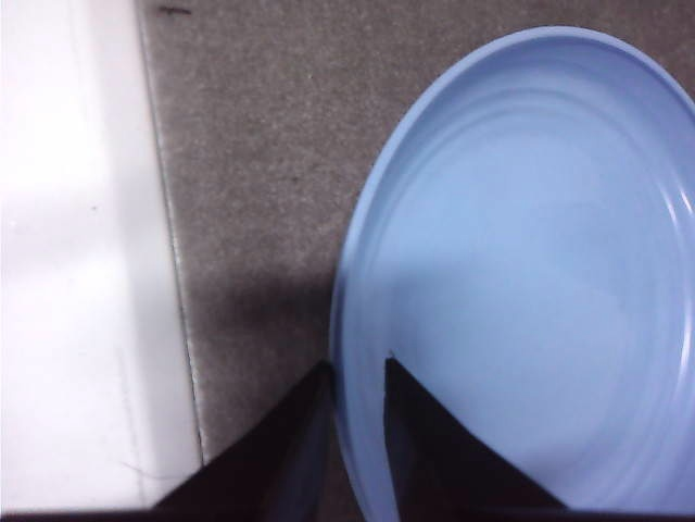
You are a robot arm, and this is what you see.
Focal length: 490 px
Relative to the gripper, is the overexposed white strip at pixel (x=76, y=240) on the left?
yep
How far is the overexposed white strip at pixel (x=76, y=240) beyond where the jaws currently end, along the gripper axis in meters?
0.018 metres
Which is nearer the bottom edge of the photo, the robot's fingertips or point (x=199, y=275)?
the robot's fingertips
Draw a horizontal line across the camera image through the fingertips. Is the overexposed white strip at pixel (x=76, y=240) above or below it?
above
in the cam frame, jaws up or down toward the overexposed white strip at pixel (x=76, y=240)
up
